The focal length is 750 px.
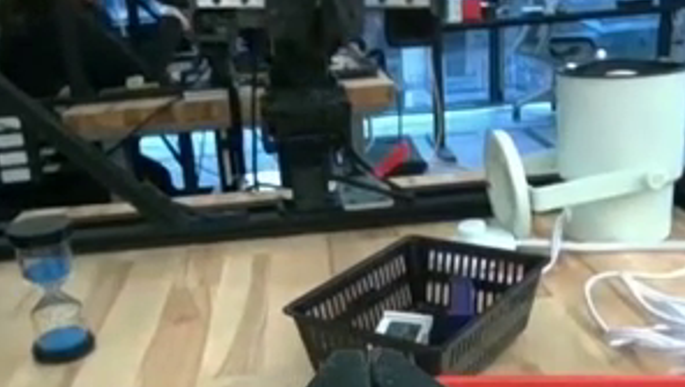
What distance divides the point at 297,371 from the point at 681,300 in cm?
26.2

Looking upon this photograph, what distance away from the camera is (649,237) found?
2.134 ft

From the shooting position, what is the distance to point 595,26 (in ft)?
14.683

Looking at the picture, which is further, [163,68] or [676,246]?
[163,68]

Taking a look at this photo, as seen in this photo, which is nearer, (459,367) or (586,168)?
(459,367)

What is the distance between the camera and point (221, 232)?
0.750 m

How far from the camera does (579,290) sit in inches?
22.17

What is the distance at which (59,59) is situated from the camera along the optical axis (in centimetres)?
189.6

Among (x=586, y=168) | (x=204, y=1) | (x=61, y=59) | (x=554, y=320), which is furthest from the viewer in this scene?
(x=61, y=59)

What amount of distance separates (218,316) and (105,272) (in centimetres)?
16.7

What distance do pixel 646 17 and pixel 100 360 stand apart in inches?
178.54

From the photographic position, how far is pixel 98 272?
68.9 centimetres

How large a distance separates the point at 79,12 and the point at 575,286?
5.372 ft

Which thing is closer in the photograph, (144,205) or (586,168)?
(586,168)

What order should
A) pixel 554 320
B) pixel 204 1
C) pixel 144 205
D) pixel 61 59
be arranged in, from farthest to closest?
pixel 61 59 → pixel 144 205 → pixel 204 1 → pixel 554 320

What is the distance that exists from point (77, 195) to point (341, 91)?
129.9cm

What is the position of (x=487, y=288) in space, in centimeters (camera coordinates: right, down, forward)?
(10.0, 6.7, 52.5)

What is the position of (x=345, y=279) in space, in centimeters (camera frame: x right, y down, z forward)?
(0.2, 5.8, 49.9)

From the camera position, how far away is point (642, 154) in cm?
62.4

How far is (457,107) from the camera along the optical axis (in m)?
4.547

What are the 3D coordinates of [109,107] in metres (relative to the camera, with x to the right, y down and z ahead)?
(-0.541, -0.197, 1.740)

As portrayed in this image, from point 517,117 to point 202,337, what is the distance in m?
4.223

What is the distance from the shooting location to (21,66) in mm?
1893
